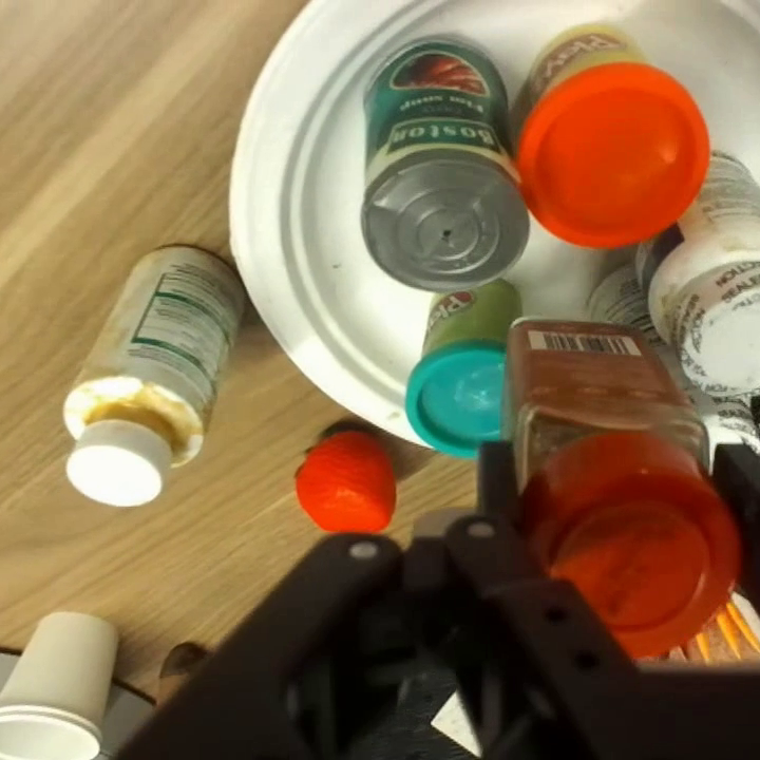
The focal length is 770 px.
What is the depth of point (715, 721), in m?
0.09
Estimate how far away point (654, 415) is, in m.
0.17
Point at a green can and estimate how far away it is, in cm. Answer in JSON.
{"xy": [442, 212], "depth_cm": 20.1}
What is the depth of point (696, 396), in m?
0.23
